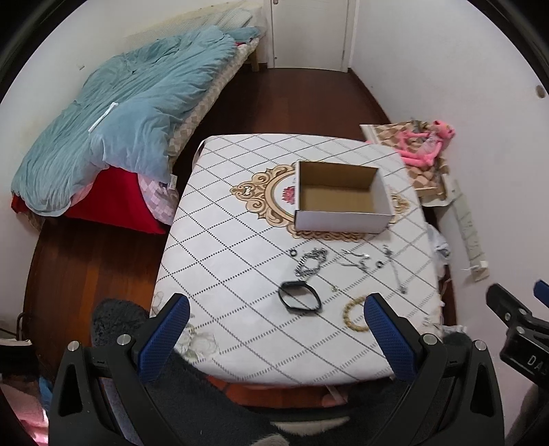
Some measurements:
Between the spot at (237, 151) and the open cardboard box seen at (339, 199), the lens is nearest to the open cardboard box seen at (339, 199).
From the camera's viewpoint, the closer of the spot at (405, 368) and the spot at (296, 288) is the spot at (405, 368).
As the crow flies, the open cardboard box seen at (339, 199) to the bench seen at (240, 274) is 258 mm.
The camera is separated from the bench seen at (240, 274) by 368 mm.
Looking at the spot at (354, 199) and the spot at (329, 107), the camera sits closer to the spot at (354, 199).
